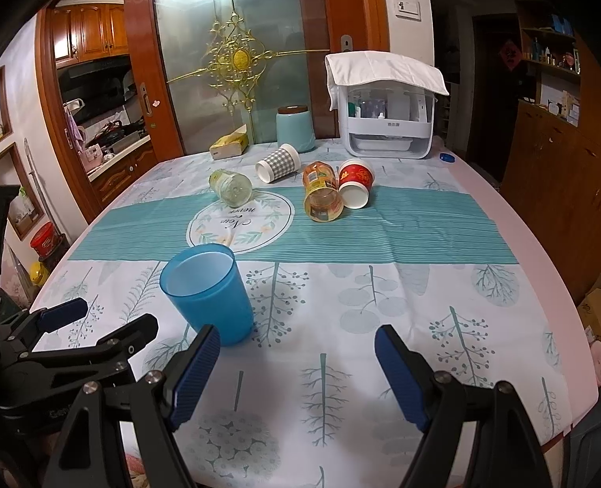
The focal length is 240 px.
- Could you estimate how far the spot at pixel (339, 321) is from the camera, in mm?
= 255
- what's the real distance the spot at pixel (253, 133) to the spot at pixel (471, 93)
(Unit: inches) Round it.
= 112
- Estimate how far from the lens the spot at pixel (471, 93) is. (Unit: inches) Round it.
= 75
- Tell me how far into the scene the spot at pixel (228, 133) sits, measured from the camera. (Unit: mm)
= 828
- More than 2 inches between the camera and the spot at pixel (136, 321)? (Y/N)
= Y
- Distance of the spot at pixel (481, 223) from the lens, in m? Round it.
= 0.37
